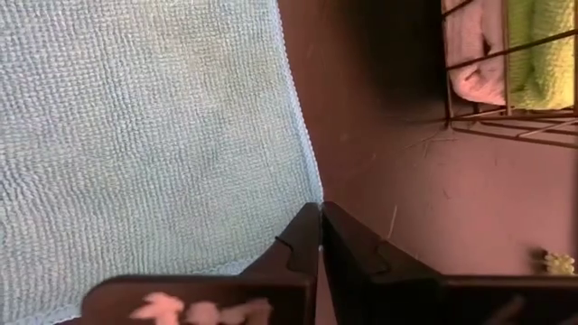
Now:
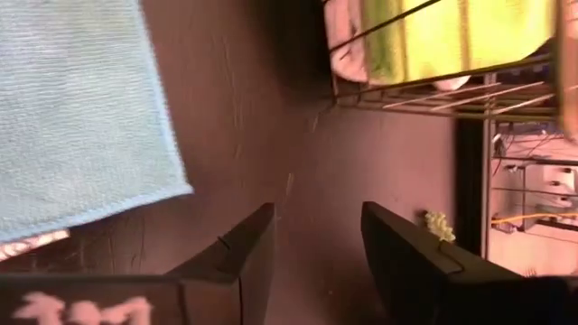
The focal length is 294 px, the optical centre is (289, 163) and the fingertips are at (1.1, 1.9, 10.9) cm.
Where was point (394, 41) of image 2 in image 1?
[552, 58]
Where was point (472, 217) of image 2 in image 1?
out of view
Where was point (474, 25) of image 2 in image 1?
out of view
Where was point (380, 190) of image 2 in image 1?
[493, 226]
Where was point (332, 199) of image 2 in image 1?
[440, 235]
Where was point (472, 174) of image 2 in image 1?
out of view
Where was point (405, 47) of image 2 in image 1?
[567, 66]
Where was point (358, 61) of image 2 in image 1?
[492, 81]
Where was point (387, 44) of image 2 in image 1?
[541, 62]
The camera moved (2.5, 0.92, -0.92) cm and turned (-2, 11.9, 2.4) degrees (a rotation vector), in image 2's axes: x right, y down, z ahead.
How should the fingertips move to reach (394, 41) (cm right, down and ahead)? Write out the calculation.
In image 1: (552, 58)
Lens distortion: small
Corrected for the turn = (552, 58) rotated by (2, -11.9, -2.4) degrees = (457, 54)
Disparity in x = 457 - 394 = 63 px
Pixels from centre = 457 - 289 = 168 px
Depth = (focal length * move right - pixels from centre * move ahead) / disparity = (294 * 2.5 - 168 * (-0.92)) / 63 = (735 - (-154.56)) / 63 = 889.56 / 63 = 14.1 cm
Right of the camera ≈ 5.1 cm
Down from the camera ≈ -6.0 cm
Offset = (right, down, depth) - fingertips = (5.1, -6.0, 14.1) - (1.1, 1.9, 10.9) = (4.0, -7.9, 3.2) cm
Is that point where the fingertips would close? no
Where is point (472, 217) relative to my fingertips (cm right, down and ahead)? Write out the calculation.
In image 1: out of view, so can't triangulate
Estimated depth ≈ 30.1 cm
Right of the camera ≈ 19.0 cm
Down from the camera ≈ 5.5 cm
Offset = (right, down, depth) - fingertips = (19.0, 5.5, 30.1) - (1.1, 1.9, 10.9) = (17.9, 3.6, 19.2) cm
Is that point where the fingertips would close? no
